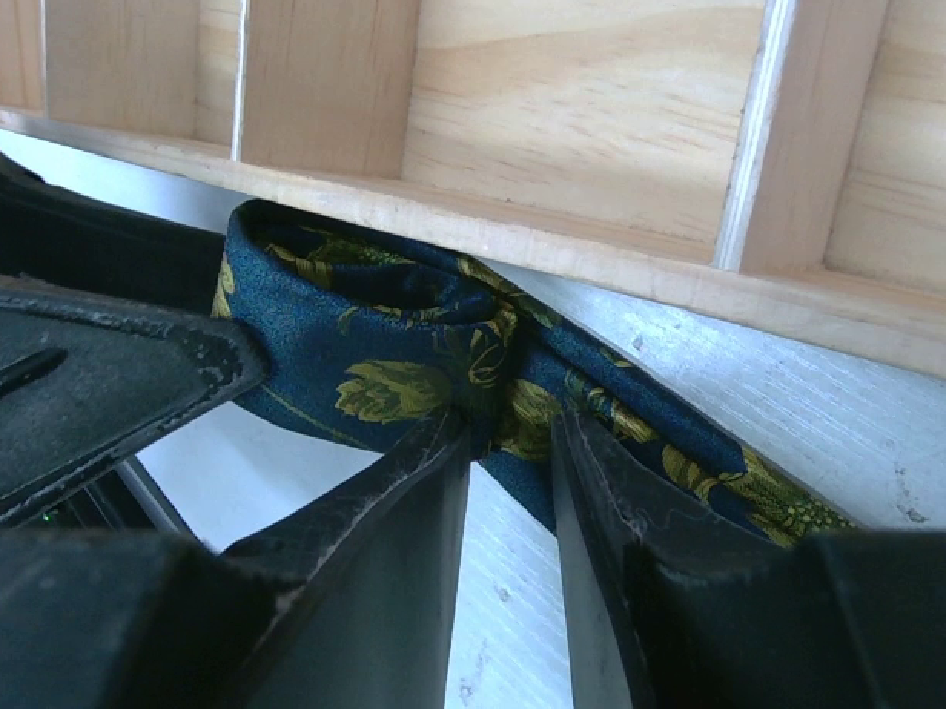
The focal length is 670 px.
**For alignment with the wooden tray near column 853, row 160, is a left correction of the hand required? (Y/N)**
N.

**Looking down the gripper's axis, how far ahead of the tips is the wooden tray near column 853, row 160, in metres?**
Estimated 0.014 m.

